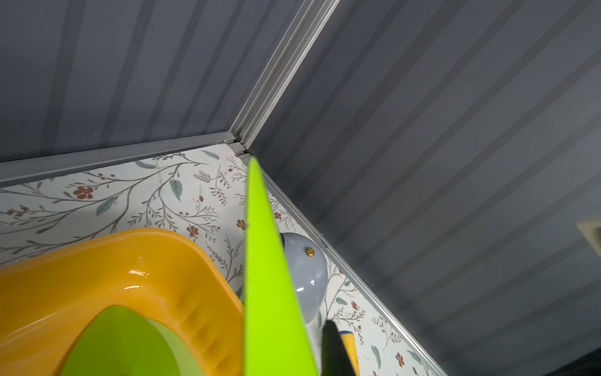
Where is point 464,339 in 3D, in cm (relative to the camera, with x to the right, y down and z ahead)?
(29.5, 25.3, 47.8)

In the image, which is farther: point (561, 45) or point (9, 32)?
point (561, 45)

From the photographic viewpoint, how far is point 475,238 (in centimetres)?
42.7

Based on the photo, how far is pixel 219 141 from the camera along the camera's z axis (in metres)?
0.490

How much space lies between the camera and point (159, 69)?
1.053ft

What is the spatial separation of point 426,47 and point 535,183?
24.1 centimetres

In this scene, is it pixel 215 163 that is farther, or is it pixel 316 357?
pixel 215 163

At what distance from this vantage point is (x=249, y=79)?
18.72 inches

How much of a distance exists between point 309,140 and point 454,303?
0.377 m

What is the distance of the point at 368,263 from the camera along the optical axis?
52.3cm

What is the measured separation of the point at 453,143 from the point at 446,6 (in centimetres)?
18.2

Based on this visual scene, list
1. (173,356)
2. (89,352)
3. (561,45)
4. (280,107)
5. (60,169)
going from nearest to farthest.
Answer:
(89,352) → (173,356) → (60,169) → (561,45) → (280,107)

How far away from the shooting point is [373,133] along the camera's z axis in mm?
454

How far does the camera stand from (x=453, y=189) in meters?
0.422

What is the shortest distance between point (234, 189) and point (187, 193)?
2.96 inches

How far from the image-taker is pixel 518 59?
34.7cm

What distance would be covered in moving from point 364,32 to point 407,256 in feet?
1.203

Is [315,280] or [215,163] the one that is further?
[215,163]

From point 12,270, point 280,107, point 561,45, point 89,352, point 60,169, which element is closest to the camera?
point 12,270

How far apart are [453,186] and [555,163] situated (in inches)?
4.97

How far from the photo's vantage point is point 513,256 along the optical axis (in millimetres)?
410

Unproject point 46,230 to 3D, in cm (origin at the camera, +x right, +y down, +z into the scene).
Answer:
(-21.4, 3.4, 23.1)

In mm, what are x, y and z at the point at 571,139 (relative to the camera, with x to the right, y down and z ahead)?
(359, -60, 344)
